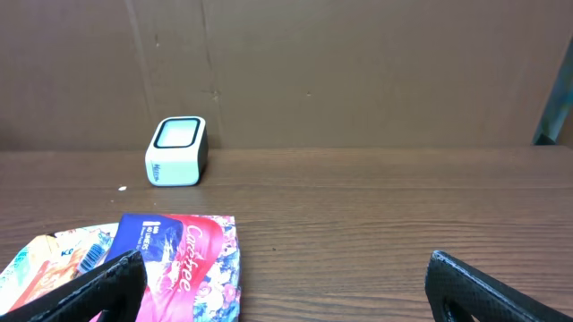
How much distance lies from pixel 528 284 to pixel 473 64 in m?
0.406

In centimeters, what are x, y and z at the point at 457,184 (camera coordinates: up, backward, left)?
(-4.1, -47.9, -28.8)

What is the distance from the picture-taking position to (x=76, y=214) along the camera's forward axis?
44.0 centimetres

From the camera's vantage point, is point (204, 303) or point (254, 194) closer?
point (204, 303)

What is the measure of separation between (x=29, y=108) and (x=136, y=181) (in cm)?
35.4

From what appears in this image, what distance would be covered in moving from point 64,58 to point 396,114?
27.03 inches

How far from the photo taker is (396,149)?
613mm

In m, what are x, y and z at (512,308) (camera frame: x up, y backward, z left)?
(-0.031, -0.060, -0.048)

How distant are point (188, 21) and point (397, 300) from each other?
1.830ft

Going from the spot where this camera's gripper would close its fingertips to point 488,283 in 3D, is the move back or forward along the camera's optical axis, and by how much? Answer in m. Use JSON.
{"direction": "back", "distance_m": 0.026}

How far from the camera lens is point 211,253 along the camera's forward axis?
0.270 m

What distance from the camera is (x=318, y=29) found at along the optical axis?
1.752ft

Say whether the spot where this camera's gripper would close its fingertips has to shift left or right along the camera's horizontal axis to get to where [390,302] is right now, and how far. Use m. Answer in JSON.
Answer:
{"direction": "right", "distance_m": 0.106}

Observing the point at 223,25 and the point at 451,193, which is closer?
the point at 451,193

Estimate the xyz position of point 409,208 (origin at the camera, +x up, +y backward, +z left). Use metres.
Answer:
(-0.072, -0.424, -0.184)

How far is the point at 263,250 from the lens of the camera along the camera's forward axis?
35.7 centimetres

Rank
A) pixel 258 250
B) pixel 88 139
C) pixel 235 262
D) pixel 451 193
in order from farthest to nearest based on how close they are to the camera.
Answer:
pixel 88 139 → pixel 451 193 → pixel 258 250 → pixel 235 262

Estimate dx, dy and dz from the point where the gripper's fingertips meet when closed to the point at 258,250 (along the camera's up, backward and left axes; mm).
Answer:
(-77, -263, 31)

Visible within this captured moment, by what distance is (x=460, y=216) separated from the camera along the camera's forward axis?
406 mm

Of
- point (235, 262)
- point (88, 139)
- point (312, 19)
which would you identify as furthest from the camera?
point (88, 139)

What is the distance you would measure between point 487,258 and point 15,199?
0.705 meters

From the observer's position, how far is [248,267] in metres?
0.332

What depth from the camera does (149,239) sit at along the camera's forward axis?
0.279 meters

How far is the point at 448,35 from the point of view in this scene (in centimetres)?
52.2

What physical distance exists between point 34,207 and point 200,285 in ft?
1.290

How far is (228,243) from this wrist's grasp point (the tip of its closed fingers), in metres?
0.201

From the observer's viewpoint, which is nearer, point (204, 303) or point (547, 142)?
point (204, 303)
